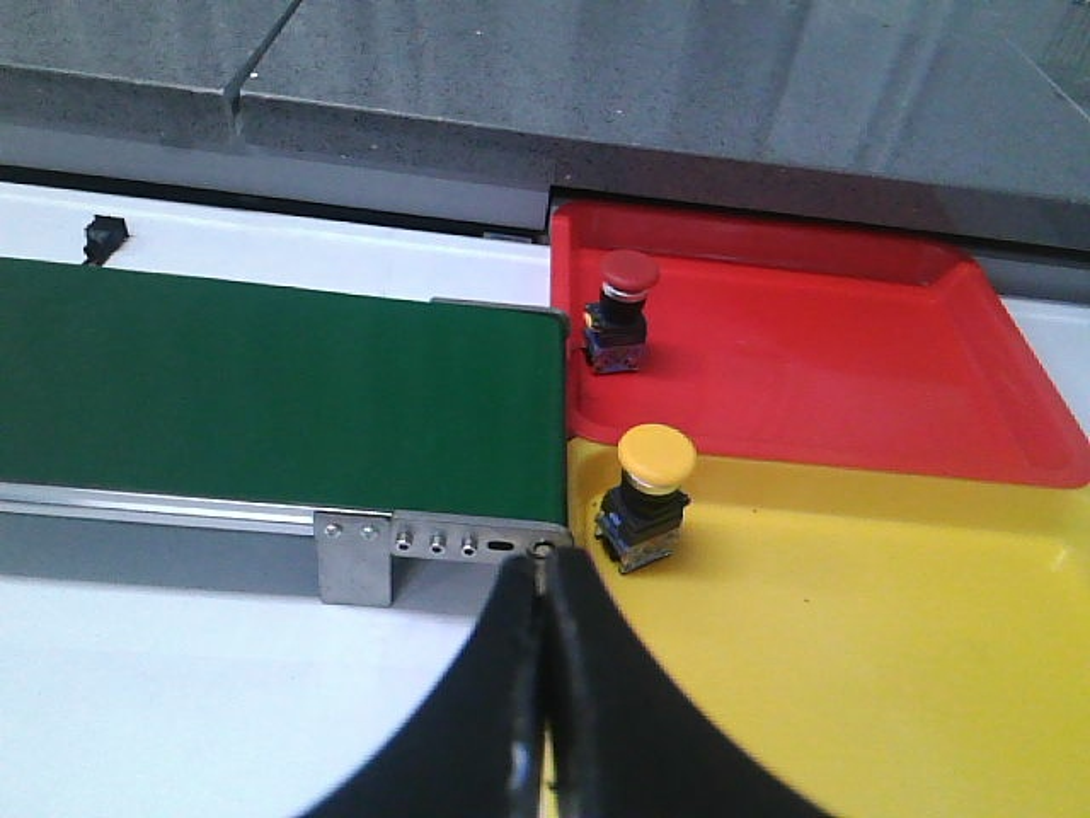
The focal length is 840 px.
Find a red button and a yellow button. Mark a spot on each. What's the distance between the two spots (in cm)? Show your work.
Red button: pixel (631, 271), depth ≈ 49.9 cm
Yellow button: pixel (656, 455), depth ≈ 39.3 cm
Difference in the image plane ≈ 10.1 cm
Depth difference = 49.9 − 39.3 = 10.6 cm
Distance = √(difference in the image plane² + depth difference²) = √(10.1² + 10.6²) = 14.6 cm
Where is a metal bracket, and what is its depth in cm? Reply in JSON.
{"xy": [358, 544], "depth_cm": 37.0}
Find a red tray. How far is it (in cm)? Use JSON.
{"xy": [808, 341], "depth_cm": 58.7}
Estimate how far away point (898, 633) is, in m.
0.425
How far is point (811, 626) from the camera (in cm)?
42.2
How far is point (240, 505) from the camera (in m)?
0.358
